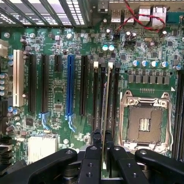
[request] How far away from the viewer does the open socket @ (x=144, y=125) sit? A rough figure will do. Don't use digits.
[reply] Twenty-three centimetres.
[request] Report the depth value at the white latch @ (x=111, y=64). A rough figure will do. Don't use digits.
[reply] Twenty-one centimetres.
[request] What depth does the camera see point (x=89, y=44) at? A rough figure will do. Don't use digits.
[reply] Twenty-three centimetres.
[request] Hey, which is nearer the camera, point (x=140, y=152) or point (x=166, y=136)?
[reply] Point (x=140, y=152).
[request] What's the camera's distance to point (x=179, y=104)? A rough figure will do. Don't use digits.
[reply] Twenty-two centimetres.
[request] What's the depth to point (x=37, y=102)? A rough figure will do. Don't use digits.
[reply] Twenty-four centimetres.
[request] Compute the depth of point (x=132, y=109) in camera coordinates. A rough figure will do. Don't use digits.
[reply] Twenty-three centimetres.
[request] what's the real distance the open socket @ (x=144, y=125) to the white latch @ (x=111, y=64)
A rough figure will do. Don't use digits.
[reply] Ten centimetres.
